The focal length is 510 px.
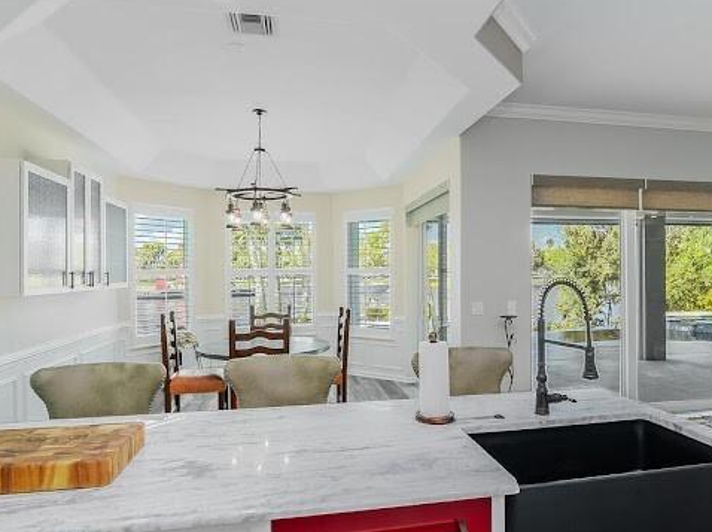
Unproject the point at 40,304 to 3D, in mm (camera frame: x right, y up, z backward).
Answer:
(-2412, -301, -4026)

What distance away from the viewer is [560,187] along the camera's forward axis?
4.48 metres

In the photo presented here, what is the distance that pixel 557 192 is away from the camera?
4464 mm

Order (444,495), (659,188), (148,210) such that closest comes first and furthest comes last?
(444,495)
(659,188)
(148,210)

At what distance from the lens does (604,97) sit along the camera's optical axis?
412 cm

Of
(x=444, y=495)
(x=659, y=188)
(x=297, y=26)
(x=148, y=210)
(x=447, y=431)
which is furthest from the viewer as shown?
(x=148, y=210)

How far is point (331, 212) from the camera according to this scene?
7213 millimetres

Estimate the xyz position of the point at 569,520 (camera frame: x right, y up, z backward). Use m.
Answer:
(0.54, -0.64, -1.22)

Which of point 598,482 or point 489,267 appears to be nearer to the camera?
point 598,482

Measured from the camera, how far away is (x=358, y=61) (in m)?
3.57

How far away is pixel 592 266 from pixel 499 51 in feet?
8.91

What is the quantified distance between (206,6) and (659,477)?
2408 millimetres

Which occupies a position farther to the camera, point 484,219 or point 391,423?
point 484,219

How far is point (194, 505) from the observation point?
116 cm

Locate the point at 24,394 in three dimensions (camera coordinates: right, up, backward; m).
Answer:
(-2.33, -0.91, -3.69)

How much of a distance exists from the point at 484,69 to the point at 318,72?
1307 mm

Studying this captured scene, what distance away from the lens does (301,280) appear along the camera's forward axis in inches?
283

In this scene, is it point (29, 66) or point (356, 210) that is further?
point (356, 210)

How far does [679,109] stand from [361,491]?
15.3ft

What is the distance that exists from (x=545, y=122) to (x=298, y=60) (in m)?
2.24

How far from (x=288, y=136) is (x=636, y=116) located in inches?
134

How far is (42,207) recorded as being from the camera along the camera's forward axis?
3350 mm

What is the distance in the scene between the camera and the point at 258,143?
584 cm
